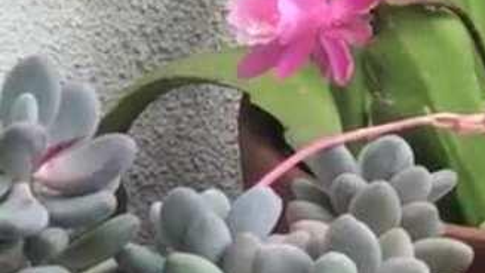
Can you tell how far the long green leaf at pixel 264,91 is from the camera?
232 cm
